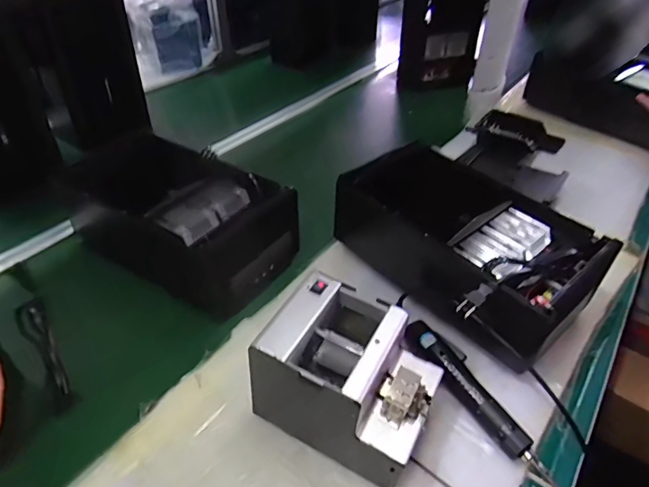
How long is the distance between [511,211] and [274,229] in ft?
1.153

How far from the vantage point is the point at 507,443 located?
1.701ft

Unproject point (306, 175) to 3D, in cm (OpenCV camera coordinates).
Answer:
(-7.7, -28.7, 193.3)

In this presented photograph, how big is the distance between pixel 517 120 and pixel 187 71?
98.6cm

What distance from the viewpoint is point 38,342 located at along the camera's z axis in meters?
0.580

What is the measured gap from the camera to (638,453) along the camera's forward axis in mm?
1003

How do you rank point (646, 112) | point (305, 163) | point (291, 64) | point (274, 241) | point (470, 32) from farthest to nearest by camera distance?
1. point (305, 163)
2. point (291, 64)
3. point (470, 32)
4. point (646, 112)
5. point (274, 241)

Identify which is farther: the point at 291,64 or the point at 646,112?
the point at 291,64

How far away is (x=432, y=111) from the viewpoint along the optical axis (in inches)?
54.63

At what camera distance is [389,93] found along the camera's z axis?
61.35 inches

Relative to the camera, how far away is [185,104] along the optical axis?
5.290 feet

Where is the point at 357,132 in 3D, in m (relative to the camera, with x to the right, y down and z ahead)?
(0.124, -0.418, 1.732)

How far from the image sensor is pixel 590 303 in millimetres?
687

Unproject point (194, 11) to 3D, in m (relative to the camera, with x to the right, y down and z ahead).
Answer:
(-0.395, -0.704, 1.400)

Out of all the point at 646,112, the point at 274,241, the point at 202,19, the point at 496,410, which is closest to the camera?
the point at 496,410

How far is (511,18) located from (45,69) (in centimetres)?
95.6

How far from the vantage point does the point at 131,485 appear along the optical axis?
0.486 m

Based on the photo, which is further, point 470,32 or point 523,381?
point 470,32

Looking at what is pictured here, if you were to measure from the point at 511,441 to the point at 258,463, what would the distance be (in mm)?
284

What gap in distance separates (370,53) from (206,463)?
148.8cm

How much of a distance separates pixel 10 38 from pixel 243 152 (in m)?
1.147

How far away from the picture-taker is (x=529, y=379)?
1.887 ft
